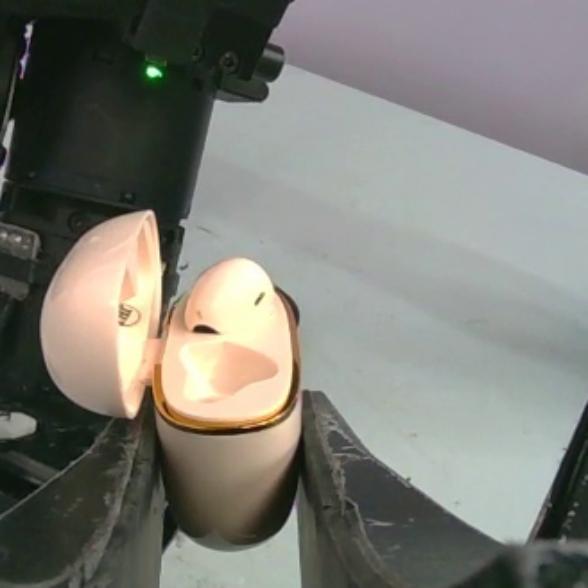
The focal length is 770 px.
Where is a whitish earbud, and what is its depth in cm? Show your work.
Position in the image: (232, 302)
Edge pixels: (189, 296), (275, 296)
Size in the image = 275 − 189 = 86 px
Actual size ≈ 1.5 cm
Distance = focal length × actual size / size in the image = 770 × 1.5 / 86 = 13.4 cm
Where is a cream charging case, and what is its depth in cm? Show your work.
Position in the image: (121, 346)
Edge pixels: (83, 239), (295, 484)
Size in the image = √((295 − 83)² + (484 − 239)²) = 324 px
Actual size ≈ 5.0 cm
Distance = focal length × actual size / size in the image = 770 × 5.0 / 324 = 11.9 cm
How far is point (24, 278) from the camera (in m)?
0.21
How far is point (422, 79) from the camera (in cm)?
78.5
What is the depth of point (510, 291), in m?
0.53
